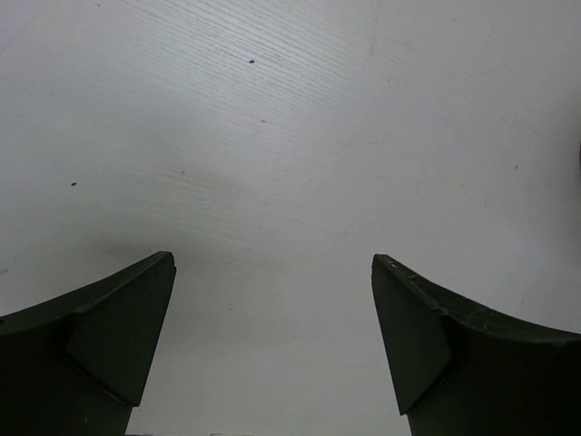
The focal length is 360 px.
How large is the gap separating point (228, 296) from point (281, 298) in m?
0.049

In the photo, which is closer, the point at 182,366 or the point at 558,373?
the point at 558,373

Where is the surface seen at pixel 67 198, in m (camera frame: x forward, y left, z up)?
(0.251, 0.154, 0.016)

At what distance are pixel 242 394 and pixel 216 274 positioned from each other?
12.7cm

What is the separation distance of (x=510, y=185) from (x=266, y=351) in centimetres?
30.4

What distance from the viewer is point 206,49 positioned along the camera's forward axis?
0.835ft

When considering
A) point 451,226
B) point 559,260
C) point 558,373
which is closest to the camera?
point 558,373

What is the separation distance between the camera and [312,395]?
36.2cm

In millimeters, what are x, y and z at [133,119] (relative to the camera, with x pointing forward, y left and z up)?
(252, 106, 72)

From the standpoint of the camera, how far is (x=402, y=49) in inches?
11.77

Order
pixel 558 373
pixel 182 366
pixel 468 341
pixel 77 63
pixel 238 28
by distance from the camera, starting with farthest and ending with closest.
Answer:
pixel 182 366, pixel 238 28, pixel 77 63, pixel 468 341, pixel 558 373

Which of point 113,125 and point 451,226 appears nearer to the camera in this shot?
point 113,125

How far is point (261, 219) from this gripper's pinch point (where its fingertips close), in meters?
0.151

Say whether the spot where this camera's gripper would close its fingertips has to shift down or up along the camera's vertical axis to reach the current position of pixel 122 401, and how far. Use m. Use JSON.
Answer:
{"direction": "down", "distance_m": 0.037}

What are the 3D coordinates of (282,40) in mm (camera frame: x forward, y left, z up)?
(269, 1, 137)

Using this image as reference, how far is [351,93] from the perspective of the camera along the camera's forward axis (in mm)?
295

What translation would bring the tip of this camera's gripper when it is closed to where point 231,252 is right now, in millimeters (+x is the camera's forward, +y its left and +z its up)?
(148, 38, -9)

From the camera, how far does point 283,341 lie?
33.5 cm

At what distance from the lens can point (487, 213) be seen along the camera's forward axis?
14.64 inches

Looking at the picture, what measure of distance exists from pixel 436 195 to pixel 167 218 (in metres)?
0.250

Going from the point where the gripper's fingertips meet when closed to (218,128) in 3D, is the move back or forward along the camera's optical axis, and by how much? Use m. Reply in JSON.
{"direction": "forward", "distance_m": 0.121}

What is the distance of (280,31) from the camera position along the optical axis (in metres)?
0.266

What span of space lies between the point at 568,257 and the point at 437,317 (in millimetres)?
462

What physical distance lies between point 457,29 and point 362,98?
0.108 metres

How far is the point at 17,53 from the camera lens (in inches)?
8.78

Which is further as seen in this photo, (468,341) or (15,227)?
(15,227)

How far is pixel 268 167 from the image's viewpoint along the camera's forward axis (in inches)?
11.38
